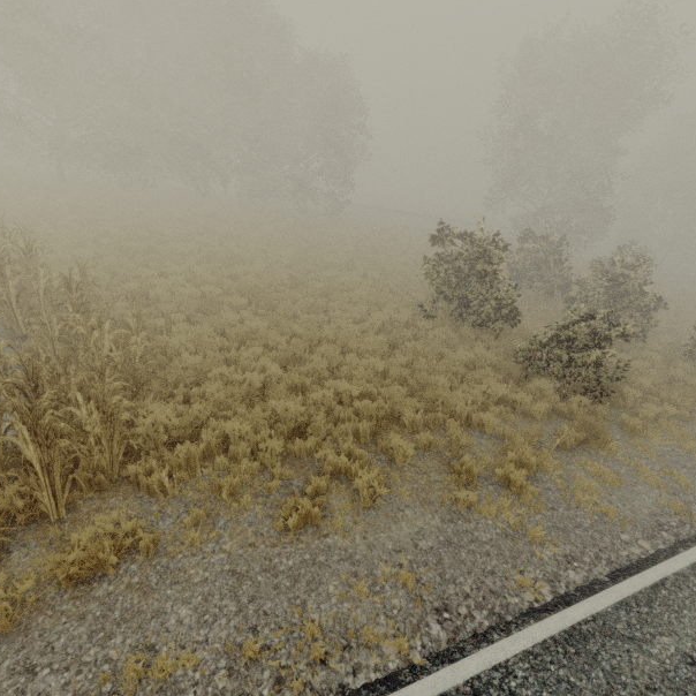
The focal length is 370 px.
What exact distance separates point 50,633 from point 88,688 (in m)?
0.73

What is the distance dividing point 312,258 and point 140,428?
1317 cm

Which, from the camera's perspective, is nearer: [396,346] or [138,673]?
[138,673]

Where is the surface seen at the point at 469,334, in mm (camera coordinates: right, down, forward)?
(4058, -451, 12232)

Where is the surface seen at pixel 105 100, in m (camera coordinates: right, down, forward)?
(-15.27, -15.59, 23.42)

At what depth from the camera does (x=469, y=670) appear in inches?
152

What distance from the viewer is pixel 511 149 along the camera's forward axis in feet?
91.0

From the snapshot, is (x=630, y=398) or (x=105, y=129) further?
(x=105, y=129)

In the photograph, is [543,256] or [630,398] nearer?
[630,398]

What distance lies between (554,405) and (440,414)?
3.45 metres

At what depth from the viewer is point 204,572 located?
450 centimetres

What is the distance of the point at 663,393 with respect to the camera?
10895 millimetres

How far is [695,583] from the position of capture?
17.1ft

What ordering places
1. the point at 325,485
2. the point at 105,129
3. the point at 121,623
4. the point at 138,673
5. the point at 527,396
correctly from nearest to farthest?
the point at 138,673
the point at 121,623
the point at 325,485
the point at 527,396
the point at 105,129

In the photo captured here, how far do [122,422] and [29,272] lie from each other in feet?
18.9

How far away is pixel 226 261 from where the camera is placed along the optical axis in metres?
15.4

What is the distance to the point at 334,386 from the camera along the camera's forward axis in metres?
8.58

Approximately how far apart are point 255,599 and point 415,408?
5085 millimetres

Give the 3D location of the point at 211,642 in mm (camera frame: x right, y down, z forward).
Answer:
(-1422, 3066, 3879)

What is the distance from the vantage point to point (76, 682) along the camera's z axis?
11.3ft

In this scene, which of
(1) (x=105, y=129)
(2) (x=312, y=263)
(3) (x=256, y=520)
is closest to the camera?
(3) (x=256, y=520)
